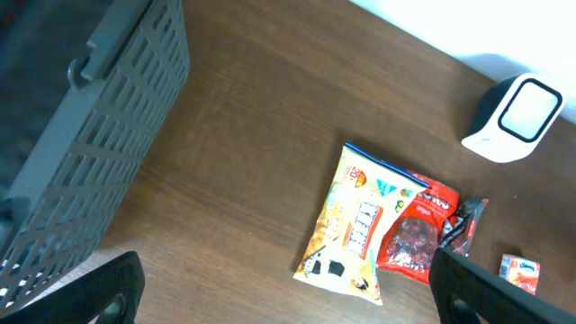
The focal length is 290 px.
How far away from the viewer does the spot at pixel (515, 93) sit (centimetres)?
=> about 44.6 cm
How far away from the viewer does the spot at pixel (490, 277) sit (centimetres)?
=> about 7.4 cm
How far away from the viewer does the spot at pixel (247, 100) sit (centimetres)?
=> about 46.8 cm
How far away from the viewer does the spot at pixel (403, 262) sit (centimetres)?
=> about 44.4 cm
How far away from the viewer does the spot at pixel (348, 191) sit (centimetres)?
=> about 43.9 cm
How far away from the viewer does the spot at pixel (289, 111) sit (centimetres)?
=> about 47.5 cm
